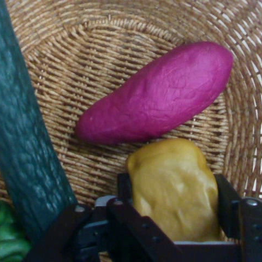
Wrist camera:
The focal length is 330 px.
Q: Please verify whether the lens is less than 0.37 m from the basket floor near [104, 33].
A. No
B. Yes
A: B. Yes
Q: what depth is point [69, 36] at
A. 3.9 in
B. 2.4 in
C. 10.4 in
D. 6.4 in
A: C. 10.4 in
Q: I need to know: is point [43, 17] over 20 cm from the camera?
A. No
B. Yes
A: B. Yes
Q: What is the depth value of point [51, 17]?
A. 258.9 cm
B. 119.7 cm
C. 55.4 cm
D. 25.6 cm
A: D. 25.6 cm
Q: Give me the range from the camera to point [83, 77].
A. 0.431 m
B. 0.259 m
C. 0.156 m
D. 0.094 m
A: B. 0.259 m
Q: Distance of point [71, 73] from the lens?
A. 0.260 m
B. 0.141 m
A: A. 0.260 m
